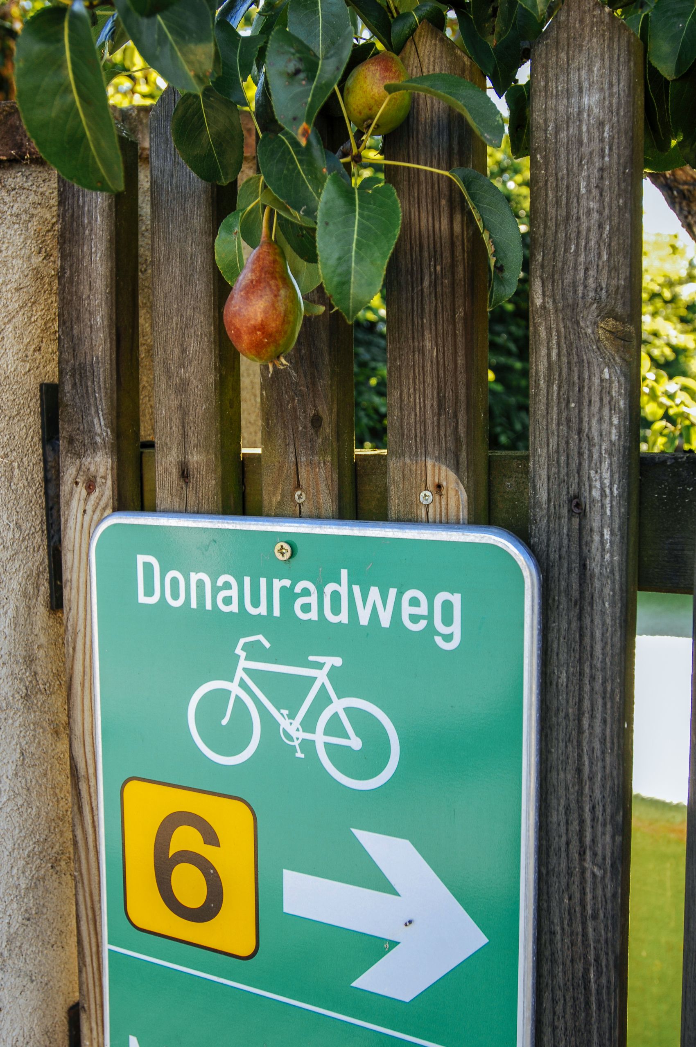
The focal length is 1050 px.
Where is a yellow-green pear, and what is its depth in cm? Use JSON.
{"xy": [375, 94], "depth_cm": 87.4}
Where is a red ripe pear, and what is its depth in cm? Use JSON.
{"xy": [265, 305], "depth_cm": 85.8}
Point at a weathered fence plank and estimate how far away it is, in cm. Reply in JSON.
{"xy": [435, 311], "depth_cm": 91.5}
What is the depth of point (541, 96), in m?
0.873
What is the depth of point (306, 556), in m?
0.940
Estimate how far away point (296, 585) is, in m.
0.945
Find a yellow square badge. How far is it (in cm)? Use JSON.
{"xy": [190, 866], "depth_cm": 101.0}
